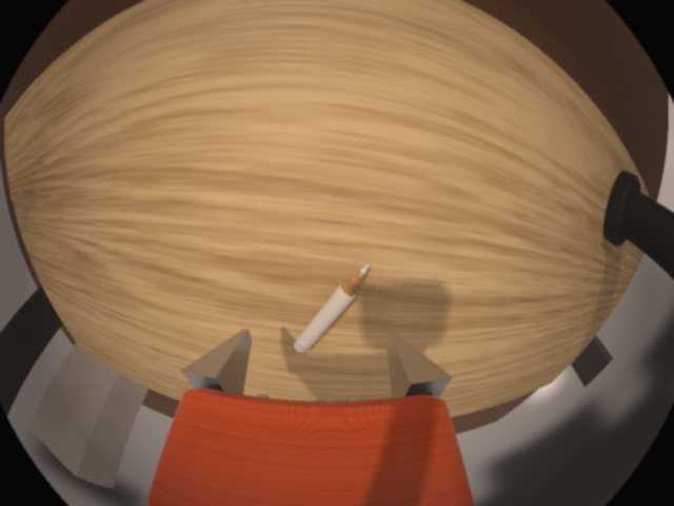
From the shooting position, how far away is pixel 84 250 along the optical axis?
12.8cm

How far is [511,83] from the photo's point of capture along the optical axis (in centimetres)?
8.1

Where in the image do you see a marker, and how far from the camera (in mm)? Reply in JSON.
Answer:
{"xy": [330, 311], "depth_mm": 144}

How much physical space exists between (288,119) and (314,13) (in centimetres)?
6.2

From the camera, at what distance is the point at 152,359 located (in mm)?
212

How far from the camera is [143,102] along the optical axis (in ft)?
0.27

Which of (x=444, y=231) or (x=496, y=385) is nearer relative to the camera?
(x=444, y=231)

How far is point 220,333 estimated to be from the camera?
17.4 cm

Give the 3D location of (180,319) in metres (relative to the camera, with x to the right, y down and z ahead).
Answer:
(-0.141, 0.060, 0.167)

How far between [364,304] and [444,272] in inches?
2.37

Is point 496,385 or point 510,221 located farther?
point 496,385

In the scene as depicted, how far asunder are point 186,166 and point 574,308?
0.45 meters

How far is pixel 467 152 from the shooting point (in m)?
0.10

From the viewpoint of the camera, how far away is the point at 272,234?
0.13m

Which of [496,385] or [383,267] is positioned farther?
[496,385]

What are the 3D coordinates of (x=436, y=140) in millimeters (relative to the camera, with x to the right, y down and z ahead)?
(53, -59, 103)

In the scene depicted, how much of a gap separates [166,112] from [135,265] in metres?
0.12

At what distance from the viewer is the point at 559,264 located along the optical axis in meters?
0.15
